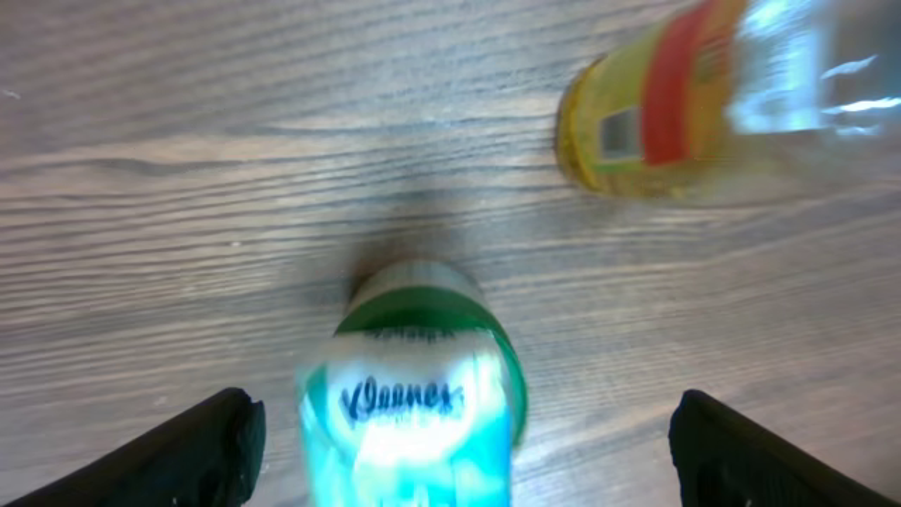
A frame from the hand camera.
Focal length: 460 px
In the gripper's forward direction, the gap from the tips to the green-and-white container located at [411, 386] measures 14 mm.
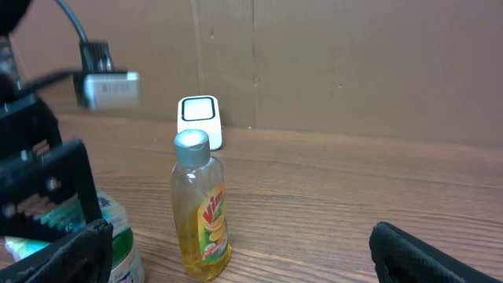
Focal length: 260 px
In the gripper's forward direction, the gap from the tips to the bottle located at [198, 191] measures 121 mm.
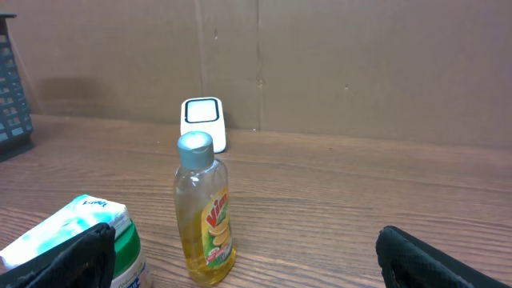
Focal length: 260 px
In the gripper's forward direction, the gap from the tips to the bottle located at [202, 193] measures 121 mm.
